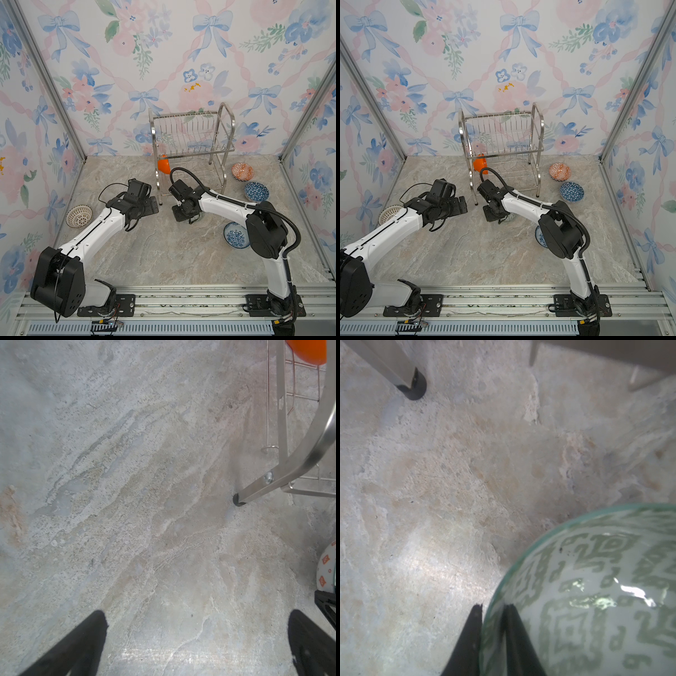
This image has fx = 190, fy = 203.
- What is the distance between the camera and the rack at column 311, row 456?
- 0.11 meters
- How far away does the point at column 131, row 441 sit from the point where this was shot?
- 0.23 meters
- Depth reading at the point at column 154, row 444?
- 0.23 meters
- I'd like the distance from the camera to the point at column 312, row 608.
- 0.21 meters
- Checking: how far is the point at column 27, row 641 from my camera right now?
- 0.20 meters
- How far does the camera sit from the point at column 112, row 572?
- 0.21 meters
